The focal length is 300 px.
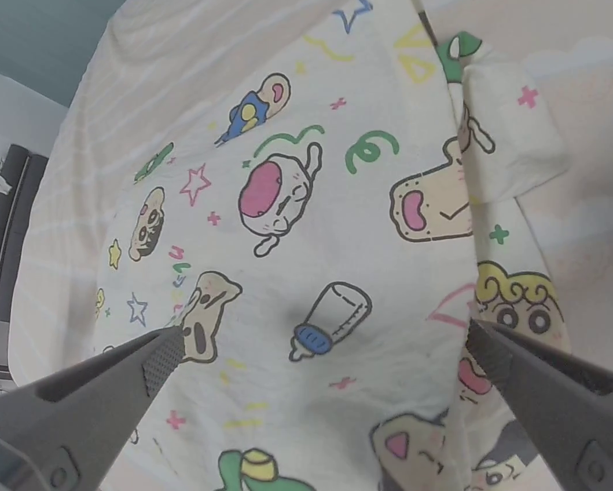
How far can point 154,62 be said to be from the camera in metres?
0.38

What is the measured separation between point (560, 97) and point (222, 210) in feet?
0.57

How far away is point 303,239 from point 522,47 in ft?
0.49

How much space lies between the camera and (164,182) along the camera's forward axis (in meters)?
0.18

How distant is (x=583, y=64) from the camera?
9.2 centimetres

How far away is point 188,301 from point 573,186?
7.70 inches

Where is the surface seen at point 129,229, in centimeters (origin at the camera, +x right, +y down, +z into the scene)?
(-12.5, -0.7, 19.6)

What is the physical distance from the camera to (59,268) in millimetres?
411

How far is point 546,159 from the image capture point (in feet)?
0.33

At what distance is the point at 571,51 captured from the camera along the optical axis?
95 mm

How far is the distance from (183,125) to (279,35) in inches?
5.03

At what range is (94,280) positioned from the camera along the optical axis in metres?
0.32

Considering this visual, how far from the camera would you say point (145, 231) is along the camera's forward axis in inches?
7.15

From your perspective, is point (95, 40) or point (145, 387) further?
point (95, 40)

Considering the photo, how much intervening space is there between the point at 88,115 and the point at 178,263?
2.094 ft

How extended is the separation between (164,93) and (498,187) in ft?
1.23

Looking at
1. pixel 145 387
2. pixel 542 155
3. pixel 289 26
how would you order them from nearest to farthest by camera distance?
1. pixel 145 387
2. pixel 542 155
3. pixel 289 26

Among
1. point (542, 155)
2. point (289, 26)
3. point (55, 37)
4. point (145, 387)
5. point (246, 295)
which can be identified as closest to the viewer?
point (145, 387)

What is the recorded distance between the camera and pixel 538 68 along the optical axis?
0.10 m

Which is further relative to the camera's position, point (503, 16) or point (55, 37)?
point (55, 37)

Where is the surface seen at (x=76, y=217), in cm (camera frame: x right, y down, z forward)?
(-35.4, -2.8, 39.7)

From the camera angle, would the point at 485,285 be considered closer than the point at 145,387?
No

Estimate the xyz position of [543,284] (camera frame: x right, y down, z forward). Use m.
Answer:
(0.090, 0.019, 0.098)
